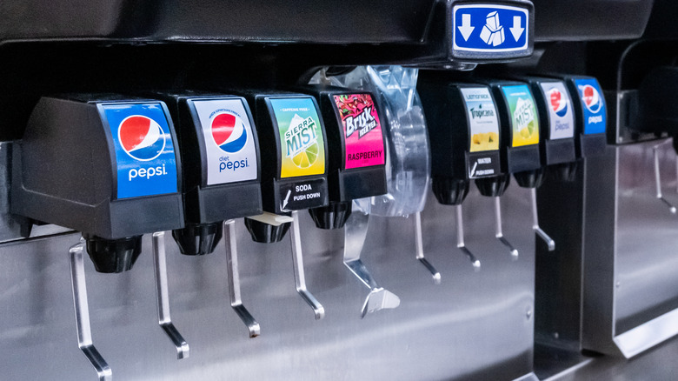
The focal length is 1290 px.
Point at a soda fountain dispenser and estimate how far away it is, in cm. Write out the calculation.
Location: (103, 189)
Endpoints: (82, 95), (110, 377)
Size in the image = sqrt((110 - 82)^2 + (377 - 95)^2) = 283 px
Real size ≈ 21.3 cm
Depth = focal length * real size / size in the image = 1290 * 21.3 / 283 = 97.1 cm
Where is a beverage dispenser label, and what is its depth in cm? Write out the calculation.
Location: (142, 149)
Endpoints: (130, 103), (154, 194)
Size in the image = sqrt((154 - 130)^2 + (194 - 103)^2) = 94 px
Real size ≈ 7.0 cm
Depth = focal length * real size / size in the image = 1290 * 7.0 / 94 = 96.1 cm
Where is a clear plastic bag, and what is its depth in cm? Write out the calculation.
Location: (396, 137)
Endpoints: (381, 66), (408, 214)
Size in the image = sqrt((408 - 381)^2 + (214 - 66)^2) = 150 px
Real size ≈ 15.0 cm
Depth = focal length * real size / size in the image = 1290 * 15.0 / 150 = 129.0 cm
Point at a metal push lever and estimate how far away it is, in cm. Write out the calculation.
Location: (165, 296)
Endpoints: (153, 233), (177, 358)
Size in the image = sqrt((177 - 153)^2 + (358 - 233)^2) = 127 px
Real size ≈ 11.0 cm
Depth = focal length * real size / size in the image = 1290 * 11.0 / 127 = 111.7 cm
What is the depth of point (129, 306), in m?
1.155
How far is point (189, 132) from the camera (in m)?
1.014
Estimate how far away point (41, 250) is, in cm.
109.3
